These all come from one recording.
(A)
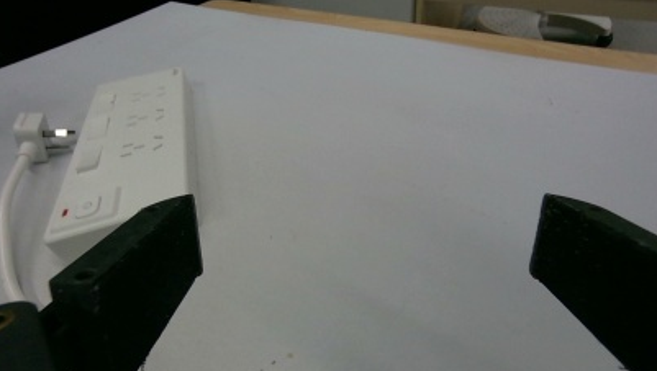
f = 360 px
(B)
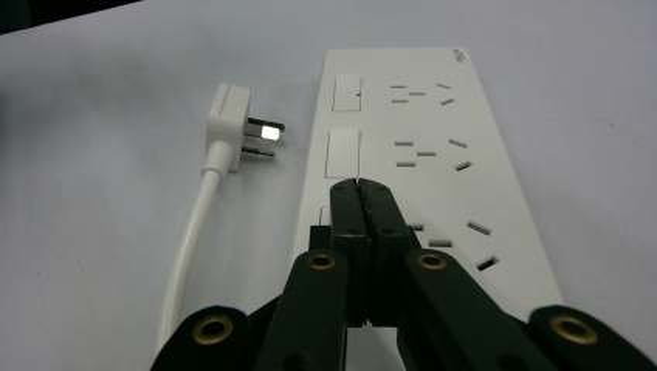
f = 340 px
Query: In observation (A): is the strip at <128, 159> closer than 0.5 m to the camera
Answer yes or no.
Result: Yes.
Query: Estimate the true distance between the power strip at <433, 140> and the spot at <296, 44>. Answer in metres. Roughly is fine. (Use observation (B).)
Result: 0.16
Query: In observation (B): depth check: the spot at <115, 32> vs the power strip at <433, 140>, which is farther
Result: spot at <115, 32>
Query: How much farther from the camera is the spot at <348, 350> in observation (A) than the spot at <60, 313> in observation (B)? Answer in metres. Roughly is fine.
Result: 0.04
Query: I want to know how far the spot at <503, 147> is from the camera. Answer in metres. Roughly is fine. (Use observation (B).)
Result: 0.14
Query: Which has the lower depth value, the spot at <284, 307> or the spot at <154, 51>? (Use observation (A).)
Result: spot at <284, 307>
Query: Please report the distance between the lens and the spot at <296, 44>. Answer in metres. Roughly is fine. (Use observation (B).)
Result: 0.27
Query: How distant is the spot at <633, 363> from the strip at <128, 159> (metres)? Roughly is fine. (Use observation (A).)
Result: 0.28
